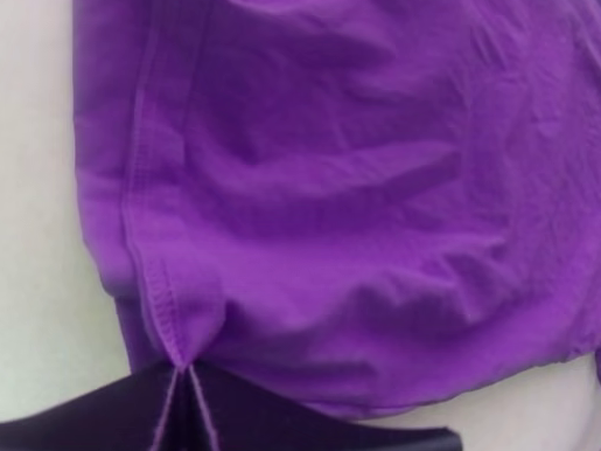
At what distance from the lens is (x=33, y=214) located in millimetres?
128

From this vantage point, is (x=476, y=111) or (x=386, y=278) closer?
(x=386, y=278)

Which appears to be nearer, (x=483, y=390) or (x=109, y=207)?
(x=109, y=207)

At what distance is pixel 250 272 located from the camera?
0.458 ft

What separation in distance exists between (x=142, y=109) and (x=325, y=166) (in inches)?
2.82

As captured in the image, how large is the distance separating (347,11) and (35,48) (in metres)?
0.132

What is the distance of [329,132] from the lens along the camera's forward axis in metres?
0.160

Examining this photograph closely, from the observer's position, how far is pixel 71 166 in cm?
13.4

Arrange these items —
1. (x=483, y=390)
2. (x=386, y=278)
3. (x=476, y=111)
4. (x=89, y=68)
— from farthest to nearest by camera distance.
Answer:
(x=483, y=390), (x=476, y=111), (x=386, y=278), (x=89, y=68)

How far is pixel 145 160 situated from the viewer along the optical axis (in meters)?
0.129

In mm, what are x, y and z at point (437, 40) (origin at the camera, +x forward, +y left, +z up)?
(179, -74, 90)

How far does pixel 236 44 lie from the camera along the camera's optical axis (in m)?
0.140

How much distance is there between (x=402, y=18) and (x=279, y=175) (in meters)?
0.105

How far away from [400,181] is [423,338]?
0.068 metres

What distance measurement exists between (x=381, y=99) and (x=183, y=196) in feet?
0.305

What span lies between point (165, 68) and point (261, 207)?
0.062 m

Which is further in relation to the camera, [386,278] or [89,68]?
[386,278]

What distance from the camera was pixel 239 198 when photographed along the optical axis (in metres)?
0.144

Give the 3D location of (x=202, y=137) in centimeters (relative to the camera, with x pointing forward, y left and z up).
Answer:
(14.0, 3.4, 3.2)

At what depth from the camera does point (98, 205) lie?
0.125 m

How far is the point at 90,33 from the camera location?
12.5 centimetres

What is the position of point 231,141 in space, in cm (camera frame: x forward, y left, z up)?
(14.5, 2.4, 3.1)

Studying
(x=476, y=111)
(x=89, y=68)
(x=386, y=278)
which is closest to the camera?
(x=89, y=68)
